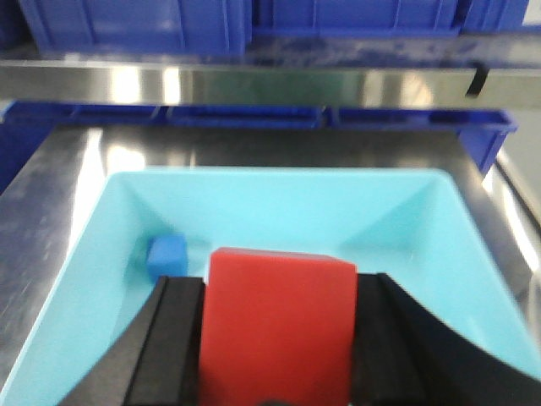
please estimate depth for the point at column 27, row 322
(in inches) 14.9
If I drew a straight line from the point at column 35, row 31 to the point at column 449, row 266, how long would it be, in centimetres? 62.5
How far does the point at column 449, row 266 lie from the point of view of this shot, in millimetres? 372
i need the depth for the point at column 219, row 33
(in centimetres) 61.2
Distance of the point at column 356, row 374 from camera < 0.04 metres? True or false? false
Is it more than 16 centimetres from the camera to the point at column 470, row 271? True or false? true
